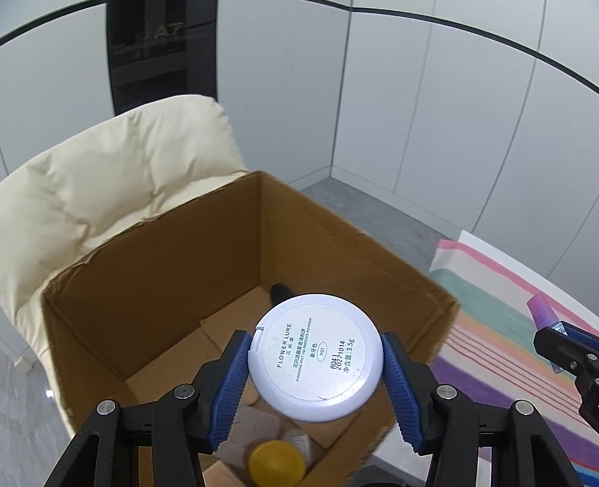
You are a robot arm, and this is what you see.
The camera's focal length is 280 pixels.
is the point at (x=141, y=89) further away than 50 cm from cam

yes

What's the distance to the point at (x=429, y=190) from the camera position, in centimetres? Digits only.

127.9

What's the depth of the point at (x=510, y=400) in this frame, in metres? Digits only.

0.280

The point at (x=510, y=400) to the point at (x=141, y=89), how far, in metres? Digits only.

1.134

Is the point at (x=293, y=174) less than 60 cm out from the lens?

no

